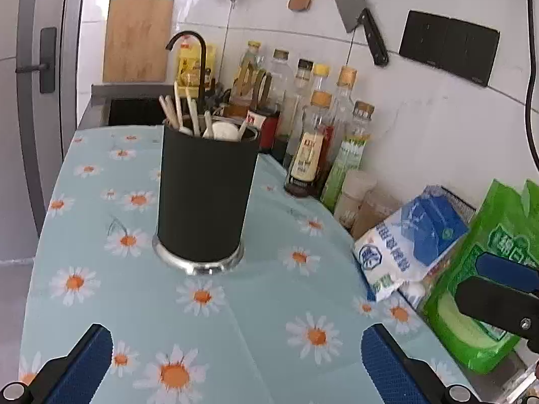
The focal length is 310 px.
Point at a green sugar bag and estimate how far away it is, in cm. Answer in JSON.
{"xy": [504, 226], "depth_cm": 26.7}
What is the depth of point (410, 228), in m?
0.387
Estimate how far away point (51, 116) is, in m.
1.062
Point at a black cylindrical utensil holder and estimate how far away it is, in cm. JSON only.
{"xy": [205, 185], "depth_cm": 31.2}
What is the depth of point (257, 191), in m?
0.568
